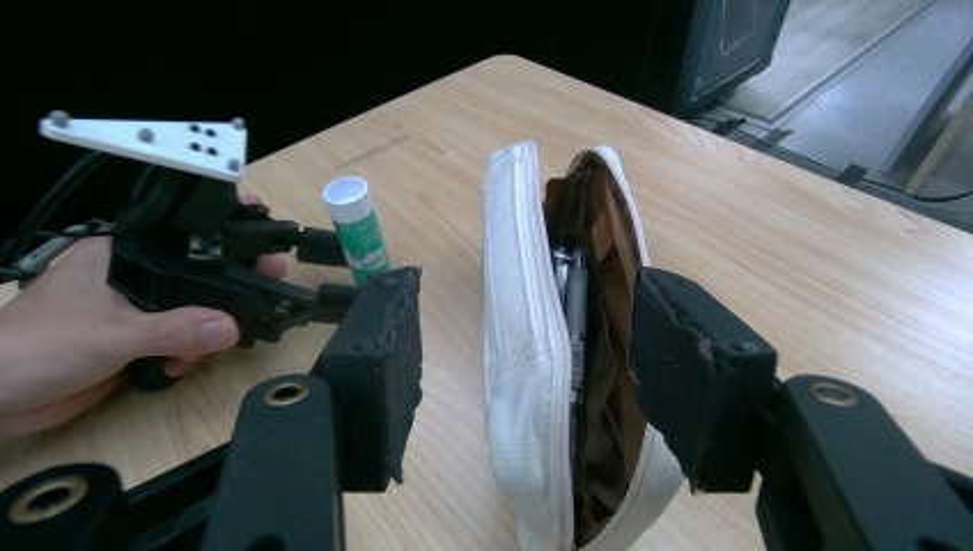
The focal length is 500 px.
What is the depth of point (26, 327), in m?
0.240
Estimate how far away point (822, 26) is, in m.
2.046
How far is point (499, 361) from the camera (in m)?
0.189
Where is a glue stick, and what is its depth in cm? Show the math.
Location: (345, 196)
Edge pixels: (337, 236), (378, 221)
Size in the image = √((378 − 337)² + (236 − 221)²) = 44 px
Actual size ≈ 2.5 cm
Distance = focal length × actual size / size in the image = 500 × 2.5 / 44 = 28.4 cm
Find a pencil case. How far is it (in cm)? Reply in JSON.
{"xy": [572, 515], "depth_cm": 17.0}
